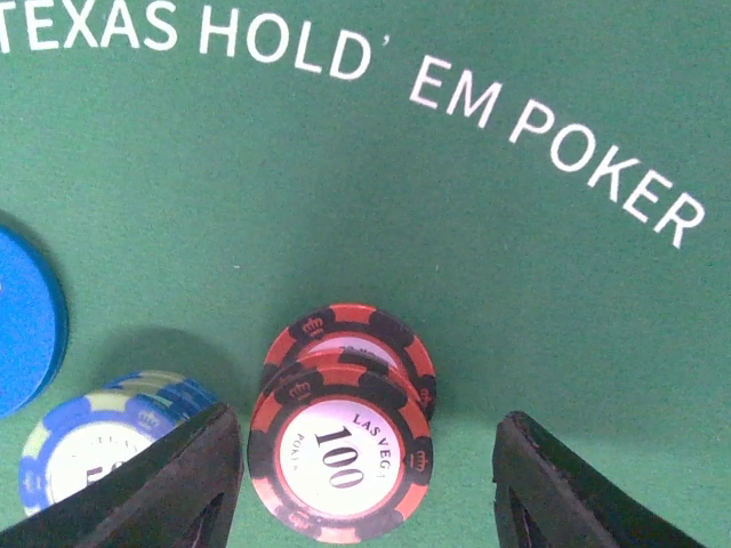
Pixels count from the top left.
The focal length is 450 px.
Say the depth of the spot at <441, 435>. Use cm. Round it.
Approximately 10 cm
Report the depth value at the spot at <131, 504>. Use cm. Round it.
Approximately 5 cm
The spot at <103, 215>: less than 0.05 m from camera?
Nope
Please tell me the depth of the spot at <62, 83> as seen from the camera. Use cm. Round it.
Approximately 10 cm
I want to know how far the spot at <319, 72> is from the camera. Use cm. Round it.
Approximately 10 cm
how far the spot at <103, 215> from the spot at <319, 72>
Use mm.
Approximately 59 mm
